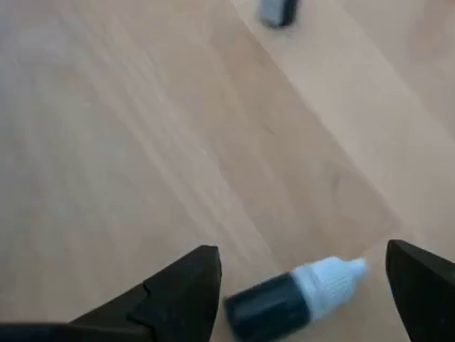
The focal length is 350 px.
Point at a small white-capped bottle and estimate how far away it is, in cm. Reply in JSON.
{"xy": [268, 310], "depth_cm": 10.5}
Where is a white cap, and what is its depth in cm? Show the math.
Location: (328, 278)
Endpoints: (325, 260), (343, 303)
Size in the image = √((343 − 325)² + (303 − 260)²) = 47 px
Actual size ≈ 1.5 cm
Distance from the camera = focal length × actual size / size in the image = 350 × 1.5 / 47 = 11.2 cm
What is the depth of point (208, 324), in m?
0.090
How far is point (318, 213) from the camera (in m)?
0.132
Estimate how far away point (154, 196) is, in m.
0.130
